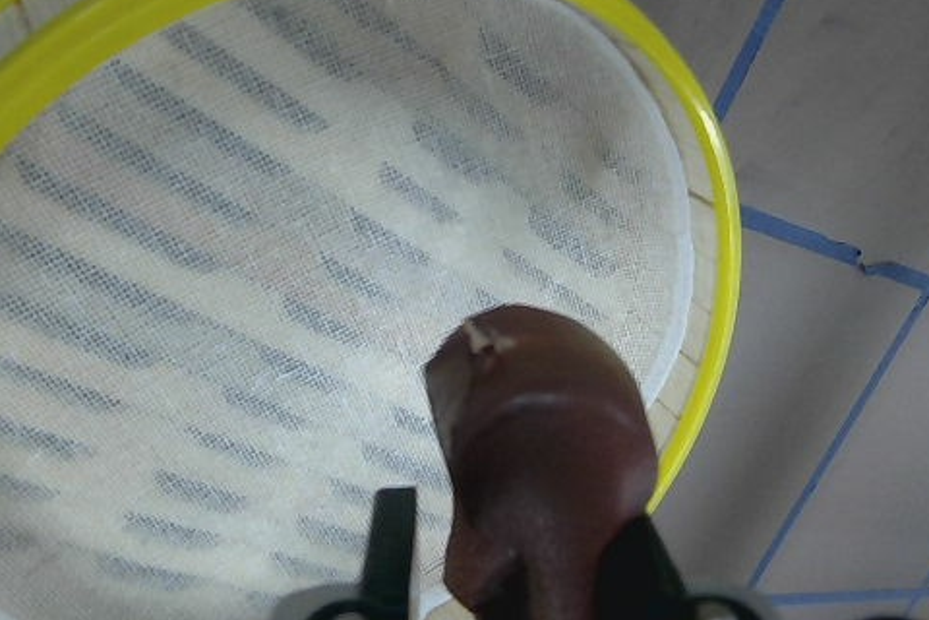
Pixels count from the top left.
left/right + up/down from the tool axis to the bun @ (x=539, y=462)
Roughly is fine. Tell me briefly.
0 centimetres right and 2 centimetres up, roughly.
